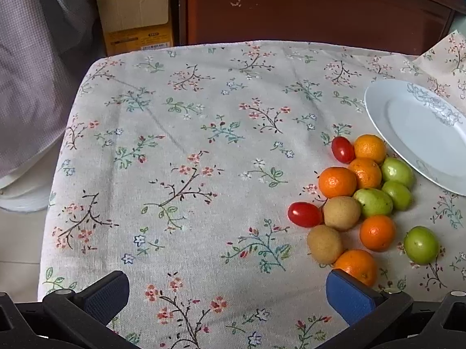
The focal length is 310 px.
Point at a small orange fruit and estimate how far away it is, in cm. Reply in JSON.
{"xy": [376, 231], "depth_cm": 20.9}
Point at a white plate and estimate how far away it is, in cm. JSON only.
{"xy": [430, 134], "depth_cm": 31.7}
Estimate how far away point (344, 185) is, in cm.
23.2
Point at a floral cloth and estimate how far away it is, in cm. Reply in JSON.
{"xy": [187, 154], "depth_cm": 27.0}
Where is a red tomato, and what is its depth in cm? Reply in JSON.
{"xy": [305, 215], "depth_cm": 22.5}
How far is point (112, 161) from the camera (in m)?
0.258
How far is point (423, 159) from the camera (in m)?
0.285
